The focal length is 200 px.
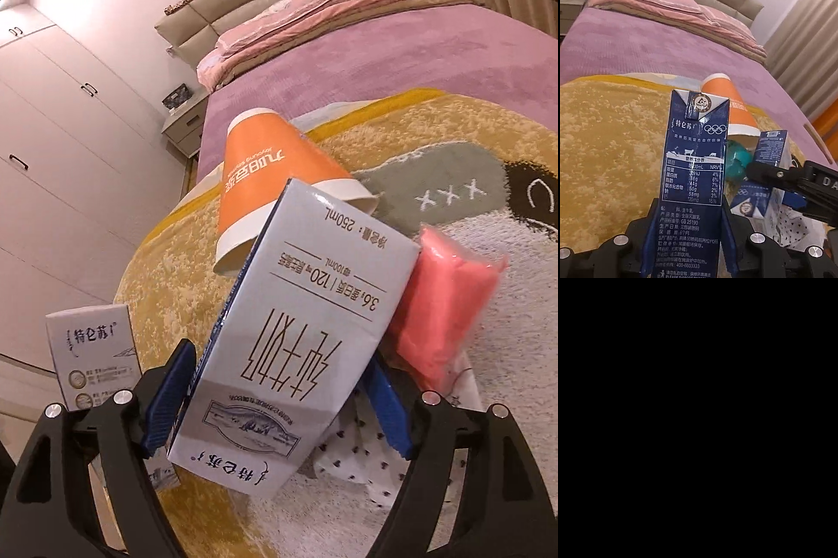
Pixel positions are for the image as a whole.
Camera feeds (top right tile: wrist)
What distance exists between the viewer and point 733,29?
1567 mm

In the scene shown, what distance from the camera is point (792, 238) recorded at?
204 millimetres

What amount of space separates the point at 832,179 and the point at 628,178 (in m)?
0.17

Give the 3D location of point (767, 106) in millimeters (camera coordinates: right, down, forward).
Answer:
(389, -190, 1062)

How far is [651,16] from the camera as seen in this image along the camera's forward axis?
1.17 metres

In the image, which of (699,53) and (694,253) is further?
(699,53)

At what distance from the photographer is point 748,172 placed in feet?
0.58

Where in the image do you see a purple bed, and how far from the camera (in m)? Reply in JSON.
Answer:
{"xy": [633, 46], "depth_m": 0.766}

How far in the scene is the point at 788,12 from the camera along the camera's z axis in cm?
216.3

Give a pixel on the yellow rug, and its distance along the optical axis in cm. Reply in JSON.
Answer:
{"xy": [563, 166], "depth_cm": 14.4}

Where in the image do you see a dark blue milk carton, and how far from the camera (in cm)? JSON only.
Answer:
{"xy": [693, 185], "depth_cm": 9.8}

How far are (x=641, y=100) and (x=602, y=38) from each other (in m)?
0.69

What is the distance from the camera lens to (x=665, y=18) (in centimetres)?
122.0

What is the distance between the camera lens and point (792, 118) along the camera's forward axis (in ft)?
3.89

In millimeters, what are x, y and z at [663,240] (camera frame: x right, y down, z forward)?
(-18, 51, 88)

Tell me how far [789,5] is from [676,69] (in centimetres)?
250.9

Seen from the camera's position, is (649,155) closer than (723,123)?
No

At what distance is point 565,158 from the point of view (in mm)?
150

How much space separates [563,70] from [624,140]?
495mm

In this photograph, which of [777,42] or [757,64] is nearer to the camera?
[757,64]
